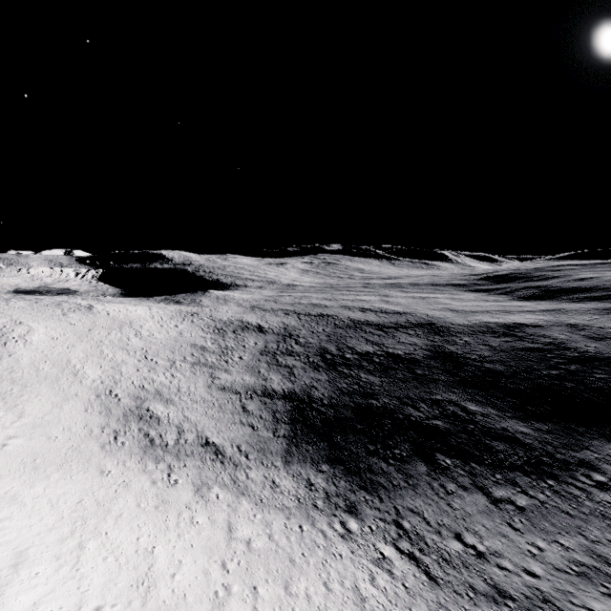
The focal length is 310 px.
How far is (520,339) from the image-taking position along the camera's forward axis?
200ft

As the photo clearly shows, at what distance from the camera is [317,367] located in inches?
2203

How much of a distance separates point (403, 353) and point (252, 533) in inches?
1720

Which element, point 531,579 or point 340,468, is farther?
point 340,468

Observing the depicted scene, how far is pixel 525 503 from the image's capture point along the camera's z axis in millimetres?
26219

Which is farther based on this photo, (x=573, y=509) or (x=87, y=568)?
(x=573, y=509)

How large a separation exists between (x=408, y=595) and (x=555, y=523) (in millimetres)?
13654

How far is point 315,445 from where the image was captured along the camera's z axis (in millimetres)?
37312

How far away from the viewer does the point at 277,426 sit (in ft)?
133

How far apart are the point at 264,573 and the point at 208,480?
40.0ft

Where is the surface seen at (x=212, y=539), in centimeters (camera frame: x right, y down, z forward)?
(-703, 1771, 2308)

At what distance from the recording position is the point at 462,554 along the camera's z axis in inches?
887

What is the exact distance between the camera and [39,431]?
30.3 metres

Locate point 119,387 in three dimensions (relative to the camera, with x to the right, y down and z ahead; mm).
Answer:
(-25110, 11038, 41312)

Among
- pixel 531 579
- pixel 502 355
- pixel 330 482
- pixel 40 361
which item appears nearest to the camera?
pixel 531 579

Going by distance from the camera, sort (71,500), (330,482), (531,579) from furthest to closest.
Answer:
(330,482), (71,500), (531,579)

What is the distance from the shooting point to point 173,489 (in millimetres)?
28469

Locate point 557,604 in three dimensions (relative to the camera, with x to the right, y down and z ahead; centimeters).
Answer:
(1512, 1799, 1836)

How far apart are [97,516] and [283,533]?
46.8ft

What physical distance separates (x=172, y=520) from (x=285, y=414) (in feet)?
65.9

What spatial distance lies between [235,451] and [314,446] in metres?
9.41

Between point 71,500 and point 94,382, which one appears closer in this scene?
point 71,500

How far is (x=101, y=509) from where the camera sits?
2397 cm
